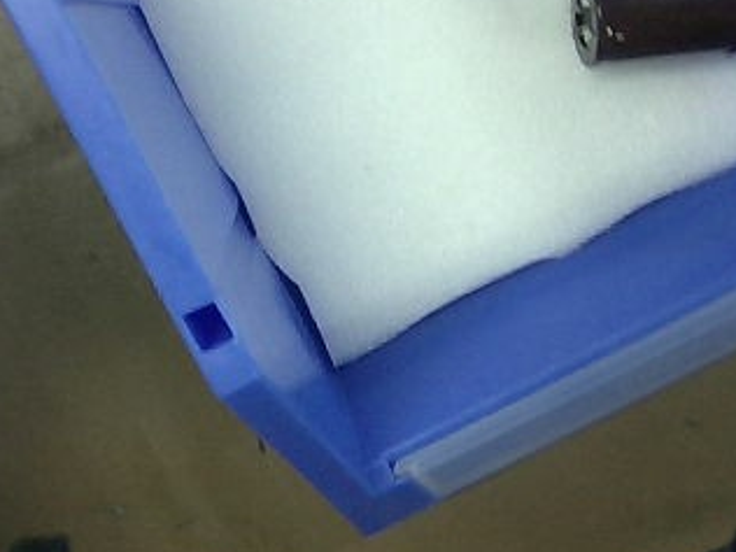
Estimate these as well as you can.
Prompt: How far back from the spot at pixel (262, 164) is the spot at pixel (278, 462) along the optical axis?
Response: 0.058 m

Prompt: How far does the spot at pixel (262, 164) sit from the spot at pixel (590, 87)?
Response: 0.106 m

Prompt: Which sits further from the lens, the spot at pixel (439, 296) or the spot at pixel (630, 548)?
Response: the spot at pixel (630, 548)

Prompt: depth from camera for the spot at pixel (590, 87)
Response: 0.337 m

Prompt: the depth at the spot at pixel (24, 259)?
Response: 0.368 m

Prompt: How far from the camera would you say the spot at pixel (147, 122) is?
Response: 0.247 m

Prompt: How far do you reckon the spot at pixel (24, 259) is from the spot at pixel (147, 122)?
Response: 0.141 m

